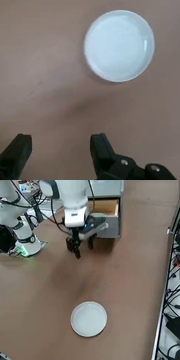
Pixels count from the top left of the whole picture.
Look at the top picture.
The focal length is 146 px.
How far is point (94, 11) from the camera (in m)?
0.39
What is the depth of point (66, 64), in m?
0.40
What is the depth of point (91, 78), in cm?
41.0
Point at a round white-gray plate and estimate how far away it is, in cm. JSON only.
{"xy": [119, 45], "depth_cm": 39.6}
